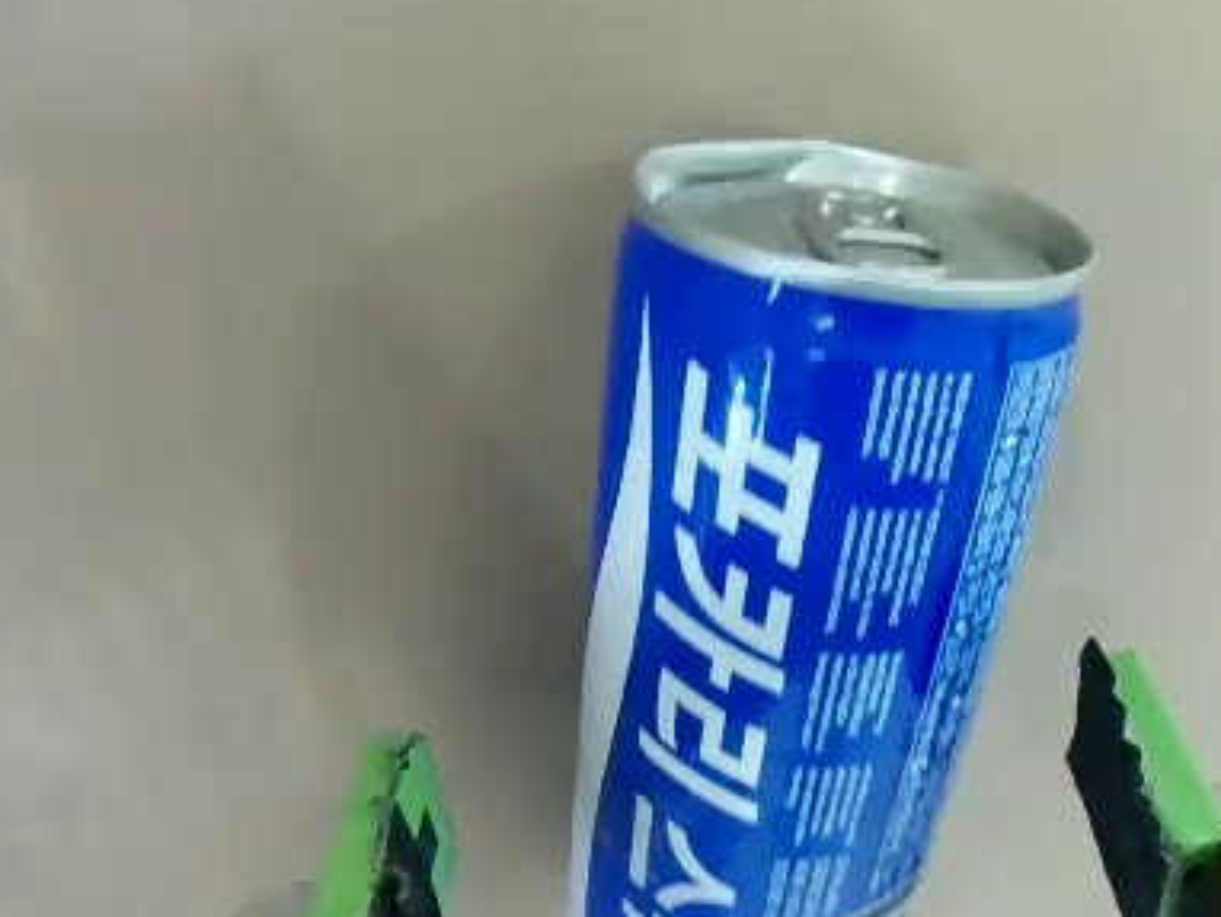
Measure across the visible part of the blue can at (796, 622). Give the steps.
Physical size: about 4.7 cm
Edge pixels: (591, 585), (987, 657)
Size in pixels = sqrt((987 - 591)^2 + (657 - 585)^2) = 402 px
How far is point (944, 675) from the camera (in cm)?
12.7
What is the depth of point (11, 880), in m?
0.171
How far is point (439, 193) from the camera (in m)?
0.141
